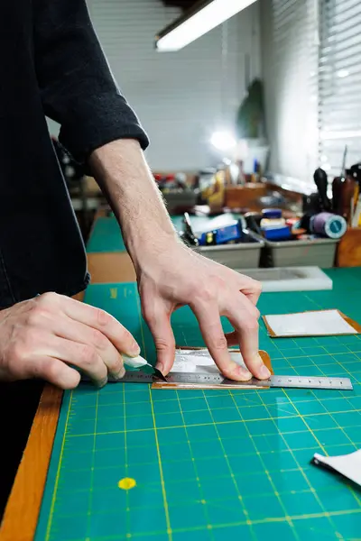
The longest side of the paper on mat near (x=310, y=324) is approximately 10 centimeters.
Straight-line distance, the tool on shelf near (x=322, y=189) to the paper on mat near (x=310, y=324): 34 centimeters.
